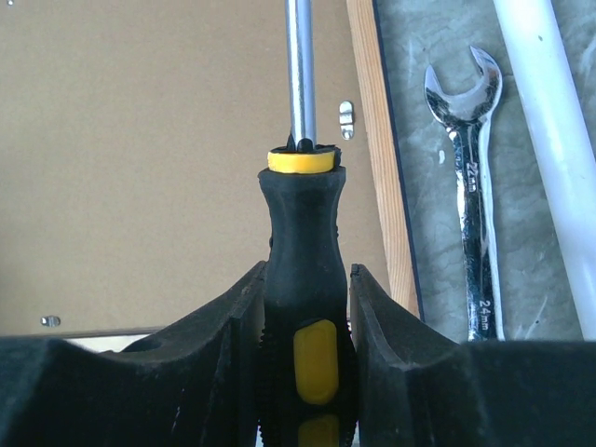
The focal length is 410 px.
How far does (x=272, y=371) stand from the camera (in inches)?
4.31

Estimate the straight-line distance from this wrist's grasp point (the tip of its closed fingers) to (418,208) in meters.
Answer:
0.12

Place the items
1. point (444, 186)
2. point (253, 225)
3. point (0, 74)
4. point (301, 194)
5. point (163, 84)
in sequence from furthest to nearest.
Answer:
point (0, 74)
point (163, 84)
point (253, 225)
point (444, 186)
point (301, 194)

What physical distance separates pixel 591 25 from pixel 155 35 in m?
0.28

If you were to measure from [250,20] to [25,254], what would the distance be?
0.28 metres

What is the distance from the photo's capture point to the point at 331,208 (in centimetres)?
10.6

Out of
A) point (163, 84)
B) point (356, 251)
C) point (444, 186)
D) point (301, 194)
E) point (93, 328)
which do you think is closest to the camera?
point (301, 194)

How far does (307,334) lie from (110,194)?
27.3 cm

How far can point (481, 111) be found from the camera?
22.2cm

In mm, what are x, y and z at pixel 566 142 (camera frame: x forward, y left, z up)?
(191, -134, 41)

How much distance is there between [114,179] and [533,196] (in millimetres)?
298

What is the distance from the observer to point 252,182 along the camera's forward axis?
280mm

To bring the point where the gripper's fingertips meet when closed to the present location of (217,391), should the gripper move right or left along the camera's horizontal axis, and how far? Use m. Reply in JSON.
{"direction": "left", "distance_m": 0.019}

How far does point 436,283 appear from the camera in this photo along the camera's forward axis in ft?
0.79

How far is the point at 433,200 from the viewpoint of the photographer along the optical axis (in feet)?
0.79

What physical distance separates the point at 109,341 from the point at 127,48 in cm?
22.8

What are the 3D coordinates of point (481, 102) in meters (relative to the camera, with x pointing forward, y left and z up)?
(0.222, -0.105, 0.069)

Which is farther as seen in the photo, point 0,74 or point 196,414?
point 0,74

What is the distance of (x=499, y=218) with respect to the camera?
0.740ft

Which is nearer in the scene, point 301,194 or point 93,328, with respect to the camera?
point 301,194

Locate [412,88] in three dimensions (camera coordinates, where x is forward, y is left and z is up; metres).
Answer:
(0.242, -0.070, 0.083)

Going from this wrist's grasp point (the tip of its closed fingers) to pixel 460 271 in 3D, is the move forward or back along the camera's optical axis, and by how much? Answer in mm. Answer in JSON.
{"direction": "forward", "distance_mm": 86}

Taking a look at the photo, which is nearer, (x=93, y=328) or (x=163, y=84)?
(x=163, y=84)

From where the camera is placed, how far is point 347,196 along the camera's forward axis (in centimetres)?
26.0

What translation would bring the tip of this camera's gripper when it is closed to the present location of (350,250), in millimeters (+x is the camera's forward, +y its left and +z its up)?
(112, -29, 1)

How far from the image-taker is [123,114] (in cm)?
32.0

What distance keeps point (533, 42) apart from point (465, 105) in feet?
0.15
